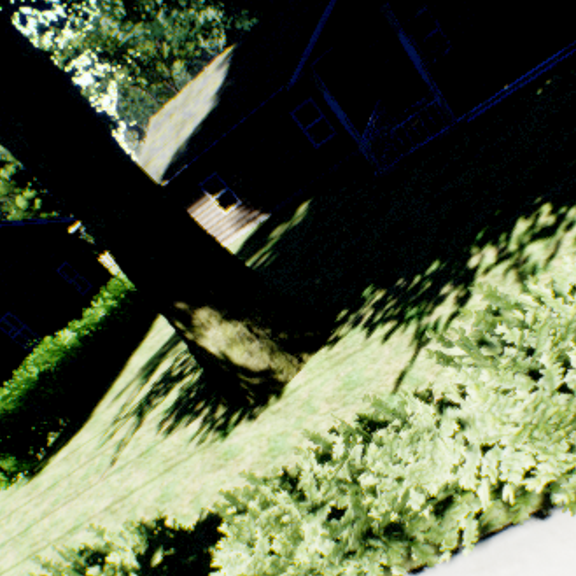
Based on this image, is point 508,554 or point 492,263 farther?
point 492,263

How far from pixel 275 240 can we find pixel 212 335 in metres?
10.2

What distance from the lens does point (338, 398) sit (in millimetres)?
8365

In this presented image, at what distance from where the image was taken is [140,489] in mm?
10859

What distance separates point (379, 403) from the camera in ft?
18.1

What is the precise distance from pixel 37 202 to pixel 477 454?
64140mm

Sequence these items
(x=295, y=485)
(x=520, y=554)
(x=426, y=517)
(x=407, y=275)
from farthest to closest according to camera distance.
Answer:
1. (x=407, y=275)
2. (x=295, y=485)
3. (x=426, y=517)
4. (x=520, y=554)

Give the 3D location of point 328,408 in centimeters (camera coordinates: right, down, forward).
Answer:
(64, 186, 835)

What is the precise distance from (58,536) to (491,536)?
10189 millimetres

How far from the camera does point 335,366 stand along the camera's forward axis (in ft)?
30.4

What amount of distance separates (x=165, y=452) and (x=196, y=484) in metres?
2.25

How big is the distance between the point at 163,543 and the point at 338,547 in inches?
104

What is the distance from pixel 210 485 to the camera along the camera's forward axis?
355 inches

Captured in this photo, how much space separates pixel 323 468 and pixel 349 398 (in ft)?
7.94

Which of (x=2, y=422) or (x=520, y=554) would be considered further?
(x=2, y=422)

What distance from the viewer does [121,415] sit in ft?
51.5

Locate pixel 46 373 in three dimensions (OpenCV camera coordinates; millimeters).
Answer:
(-7419, 2835, 18828)

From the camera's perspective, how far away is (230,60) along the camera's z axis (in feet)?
82.5

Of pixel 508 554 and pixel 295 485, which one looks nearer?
pixel 508 554

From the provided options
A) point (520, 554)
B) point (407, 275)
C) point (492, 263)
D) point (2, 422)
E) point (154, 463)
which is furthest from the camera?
point (2, 422)

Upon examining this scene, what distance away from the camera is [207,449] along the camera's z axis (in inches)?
402

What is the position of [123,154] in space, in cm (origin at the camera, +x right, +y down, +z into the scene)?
(-245, -199, 940)

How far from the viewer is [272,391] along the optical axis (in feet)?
32.8
